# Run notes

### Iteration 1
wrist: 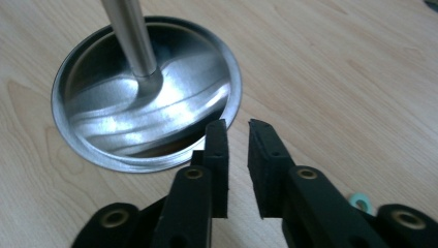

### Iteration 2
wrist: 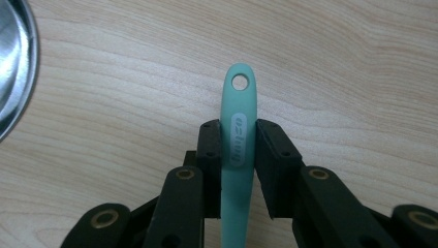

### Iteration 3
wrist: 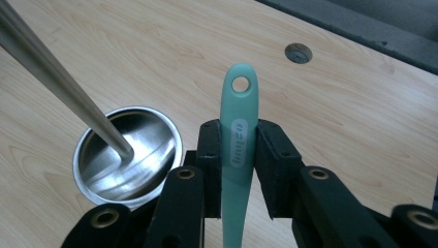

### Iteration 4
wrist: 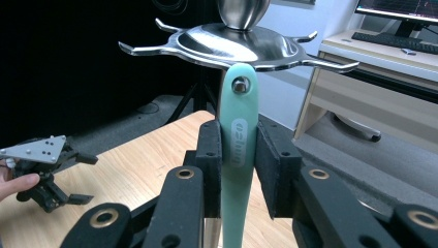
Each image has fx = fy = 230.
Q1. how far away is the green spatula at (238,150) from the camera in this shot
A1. about 104mm

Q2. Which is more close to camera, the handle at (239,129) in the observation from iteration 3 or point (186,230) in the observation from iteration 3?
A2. point (186,230) in the observation from iteration 3

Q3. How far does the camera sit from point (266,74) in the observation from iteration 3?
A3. about 376mm

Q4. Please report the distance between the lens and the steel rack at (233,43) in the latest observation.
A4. about 123mm

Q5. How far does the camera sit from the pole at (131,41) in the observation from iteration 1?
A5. about 136mm

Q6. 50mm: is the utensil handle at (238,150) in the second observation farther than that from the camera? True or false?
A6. true

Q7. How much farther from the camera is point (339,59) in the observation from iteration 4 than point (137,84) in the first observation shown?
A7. 1099mm

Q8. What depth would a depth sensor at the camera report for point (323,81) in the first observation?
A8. about 193mm

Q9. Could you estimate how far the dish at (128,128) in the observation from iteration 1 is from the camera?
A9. about 162mm

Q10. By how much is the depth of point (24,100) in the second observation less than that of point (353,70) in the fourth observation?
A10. 847mm

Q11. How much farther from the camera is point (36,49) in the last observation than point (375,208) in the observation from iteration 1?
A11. 1000mm

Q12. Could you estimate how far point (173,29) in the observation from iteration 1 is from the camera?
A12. about 204mm

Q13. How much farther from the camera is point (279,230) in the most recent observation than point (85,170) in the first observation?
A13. 306mm

